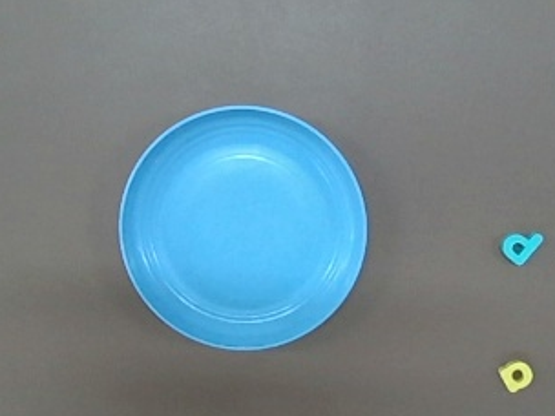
Side to side, the width of the blue plate at (245,228) is about 195 mm.
Seen from the camera, the blue plate at (245,228) lies at a depth of 582 mm.
